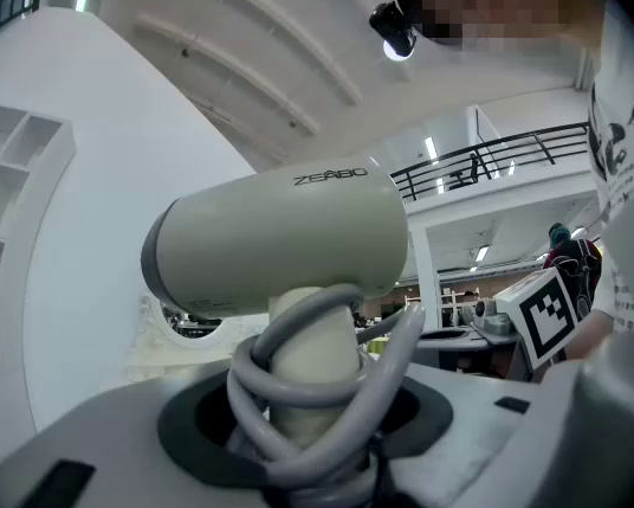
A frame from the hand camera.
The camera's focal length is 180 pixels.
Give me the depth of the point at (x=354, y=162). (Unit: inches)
Approximately 3.7 inches.
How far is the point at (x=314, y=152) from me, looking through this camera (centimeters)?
Approximately 471.1 centimeters.
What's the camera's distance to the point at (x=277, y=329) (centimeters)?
Approximately 7.5 centimeters.
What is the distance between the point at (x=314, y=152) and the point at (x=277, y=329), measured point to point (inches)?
Approximately 215.4 inches.
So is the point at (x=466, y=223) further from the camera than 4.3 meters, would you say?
Nope.
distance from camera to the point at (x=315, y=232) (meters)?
Approximately 0.081 meters.
